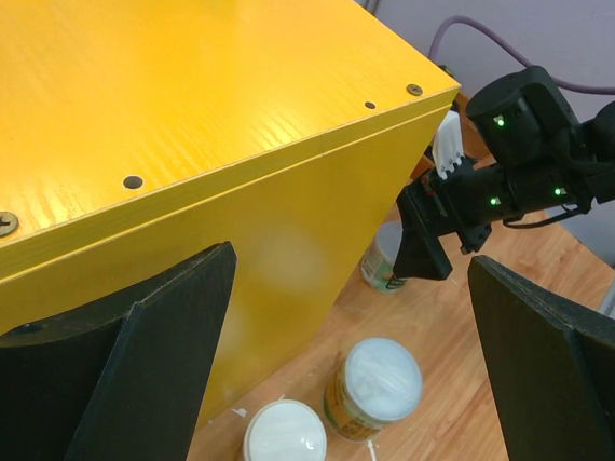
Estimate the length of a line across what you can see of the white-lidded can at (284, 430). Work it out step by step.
Real span ≈ 6.2 cm
Edges: (247, 430), (324, 430)
Span in pixels = 324 - 247 = 77 px
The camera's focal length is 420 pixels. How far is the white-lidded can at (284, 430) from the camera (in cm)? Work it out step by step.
Depth = focal length * real span / span in pixels = 420 * 6.2 / 77 = 33.8 cm
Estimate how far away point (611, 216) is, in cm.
77.9
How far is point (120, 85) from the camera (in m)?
0.14
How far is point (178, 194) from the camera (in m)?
0.13
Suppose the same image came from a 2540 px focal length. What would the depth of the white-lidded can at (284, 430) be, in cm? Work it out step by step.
Depth = focal length * real span / span in pixels = 2540 * 6.2 / 77 = 204.5 cm
